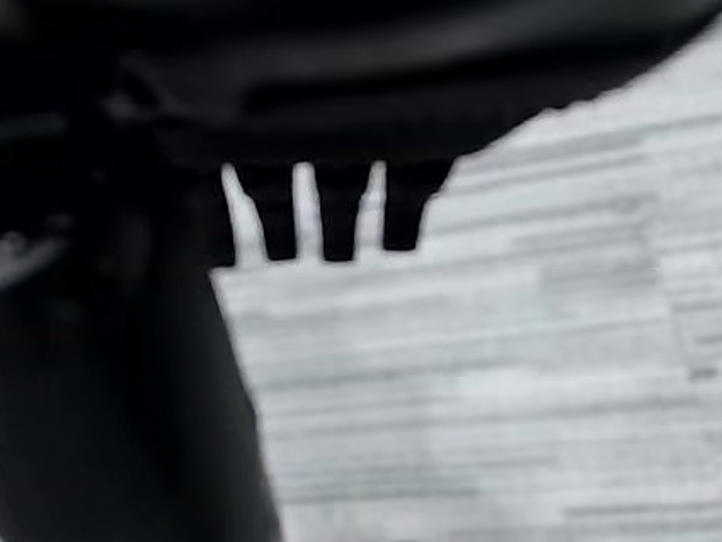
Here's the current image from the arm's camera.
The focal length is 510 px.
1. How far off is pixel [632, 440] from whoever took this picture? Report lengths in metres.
0.566 m
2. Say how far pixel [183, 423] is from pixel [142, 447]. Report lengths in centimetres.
0.6 cm
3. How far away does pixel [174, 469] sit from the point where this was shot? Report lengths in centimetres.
7.6 cm
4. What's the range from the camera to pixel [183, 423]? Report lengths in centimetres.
7.5 cm
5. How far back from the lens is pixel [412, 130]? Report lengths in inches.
2.6 in
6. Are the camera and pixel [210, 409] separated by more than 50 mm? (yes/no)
Yes
